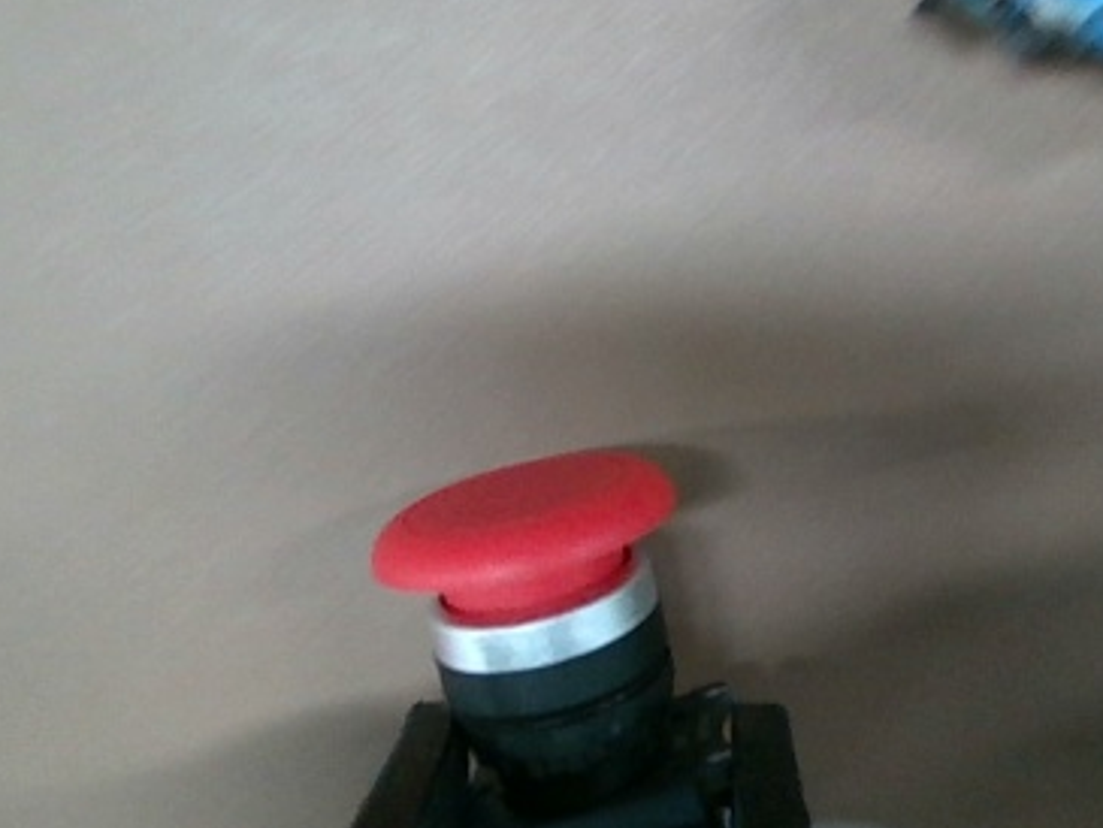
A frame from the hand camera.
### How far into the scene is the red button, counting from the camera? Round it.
About 14 centimeters from the camera.

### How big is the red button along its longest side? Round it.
Around 4 centimeters, longest side.

